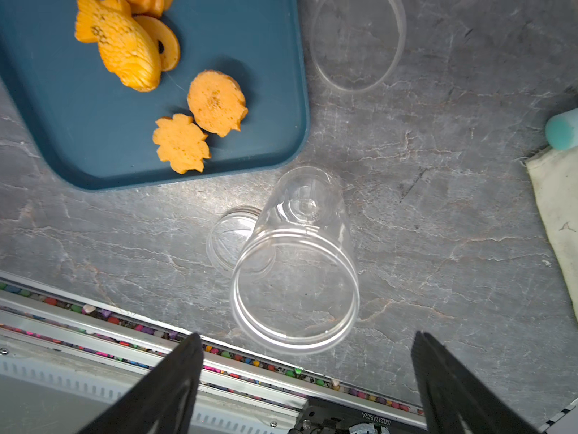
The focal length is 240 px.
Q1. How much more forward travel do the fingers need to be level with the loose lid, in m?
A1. 0.138 m

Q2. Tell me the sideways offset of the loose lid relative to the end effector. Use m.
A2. 0.081 m to the left

